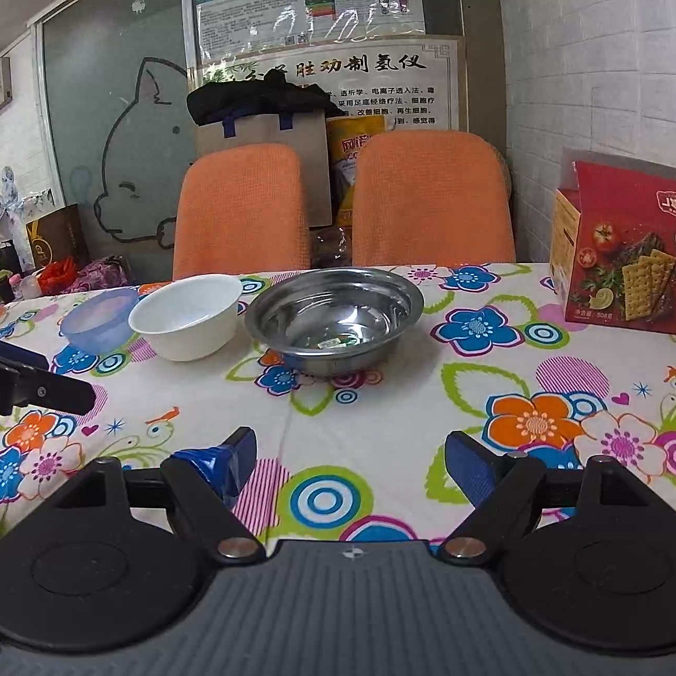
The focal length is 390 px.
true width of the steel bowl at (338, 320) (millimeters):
134
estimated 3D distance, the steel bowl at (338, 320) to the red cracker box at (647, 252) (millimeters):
300
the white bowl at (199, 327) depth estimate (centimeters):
30.4
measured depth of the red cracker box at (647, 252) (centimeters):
27.8
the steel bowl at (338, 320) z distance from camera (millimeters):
346
